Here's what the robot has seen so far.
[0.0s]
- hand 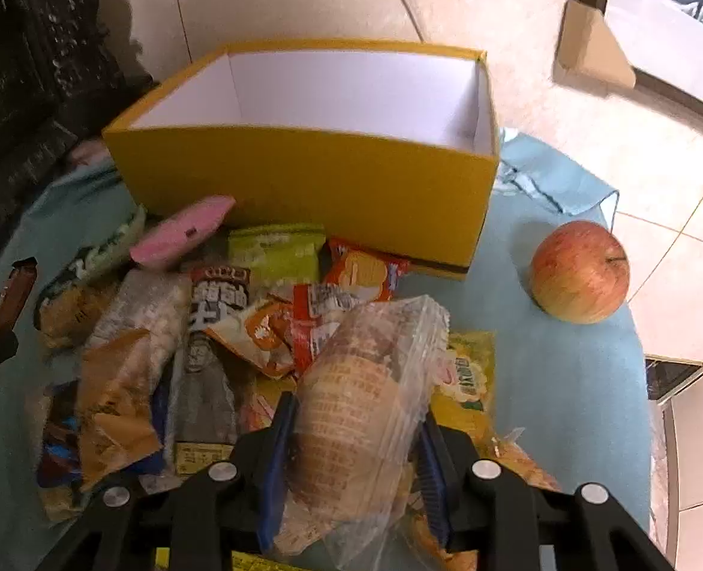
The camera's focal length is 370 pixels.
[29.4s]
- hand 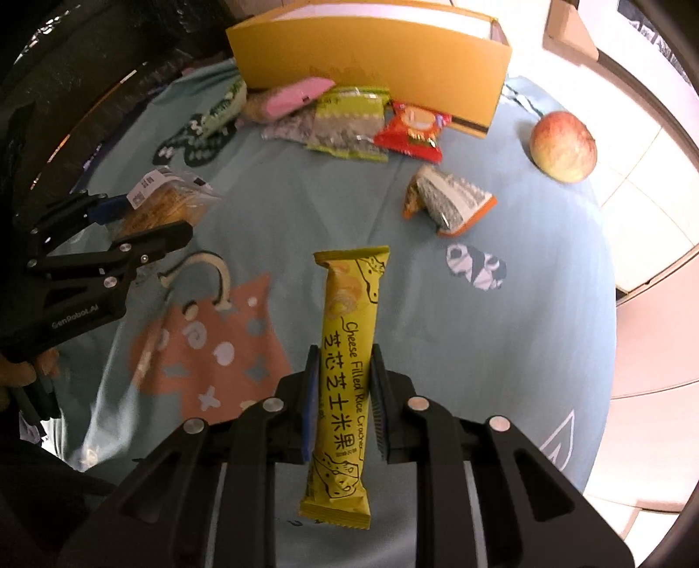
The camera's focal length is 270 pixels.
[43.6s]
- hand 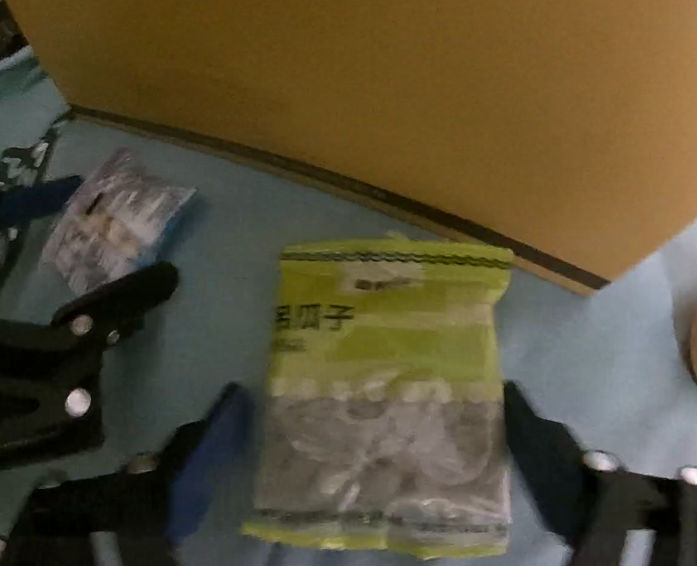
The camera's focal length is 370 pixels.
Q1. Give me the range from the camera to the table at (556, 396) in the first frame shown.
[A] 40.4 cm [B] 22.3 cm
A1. [B]

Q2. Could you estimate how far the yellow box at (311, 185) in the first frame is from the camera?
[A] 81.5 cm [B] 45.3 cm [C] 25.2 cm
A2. [C]

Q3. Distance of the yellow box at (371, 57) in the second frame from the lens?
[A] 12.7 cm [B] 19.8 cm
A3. [B]

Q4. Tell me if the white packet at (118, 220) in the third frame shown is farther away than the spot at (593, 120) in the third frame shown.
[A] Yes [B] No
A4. [A]

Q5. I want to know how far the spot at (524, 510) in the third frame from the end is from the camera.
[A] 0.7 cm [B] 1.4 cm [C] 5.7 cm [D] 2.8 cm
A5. [C]

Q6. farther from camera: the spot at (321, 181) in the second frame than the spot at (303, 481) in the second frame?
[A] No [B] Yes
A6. [B]

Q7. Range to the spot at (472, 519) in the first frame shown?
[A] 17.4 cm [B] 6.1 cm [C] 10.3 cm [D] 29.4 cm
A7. [B]

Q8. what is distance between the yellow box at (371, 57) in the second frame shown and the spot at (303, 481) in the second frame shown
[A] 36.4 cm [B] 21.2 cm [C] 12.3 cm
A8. [A]

